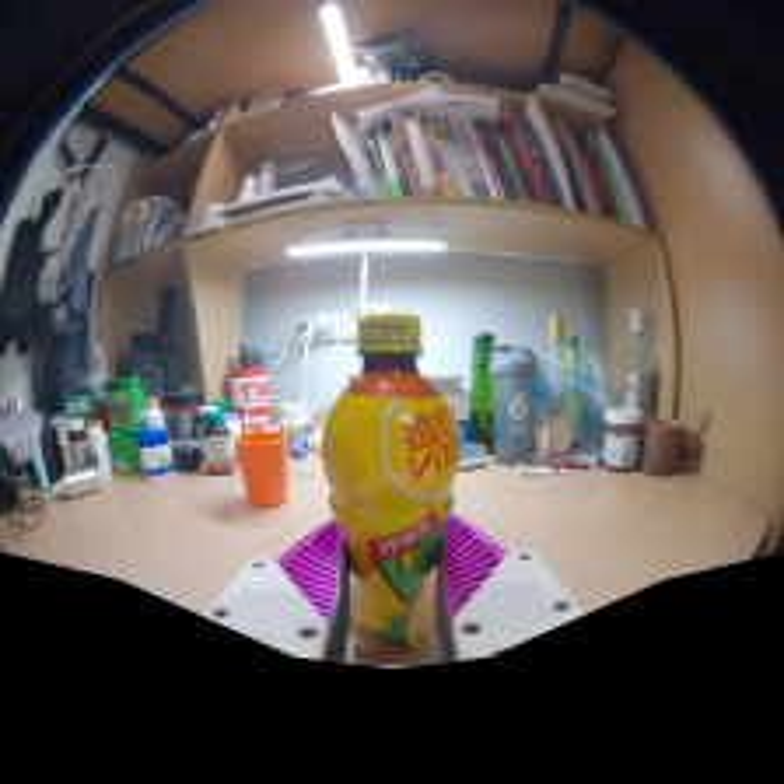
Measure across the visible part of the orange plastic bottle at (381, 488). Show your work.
True size ≈ 4.3 cm
Opposite edges: (330, 488), (449, 488)
Size in pixels = 449 - 330 = 119 px
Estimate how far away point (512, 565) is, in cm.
8.6
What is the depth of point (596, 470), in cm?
44.7
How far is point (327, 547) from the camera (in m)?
0.109
